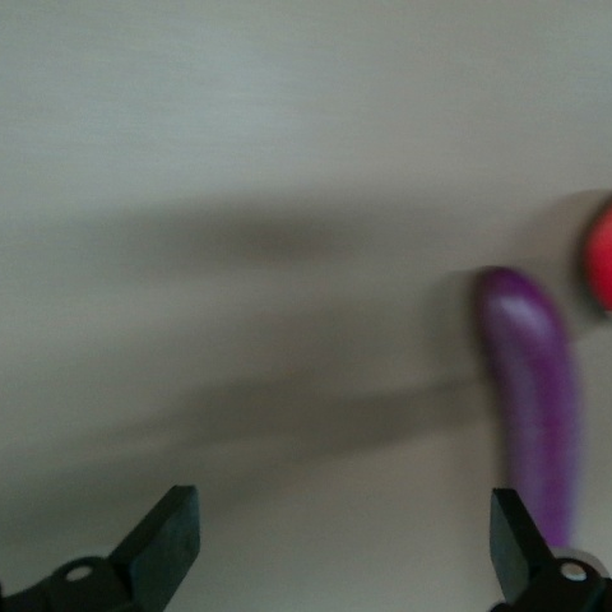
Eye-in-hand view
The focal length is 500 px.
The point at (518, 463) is 0.022 m above the table.
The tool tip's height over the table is 0.082 m.
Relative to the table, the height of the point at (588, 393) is 0.000 m.
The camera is 0.221 m above the table.
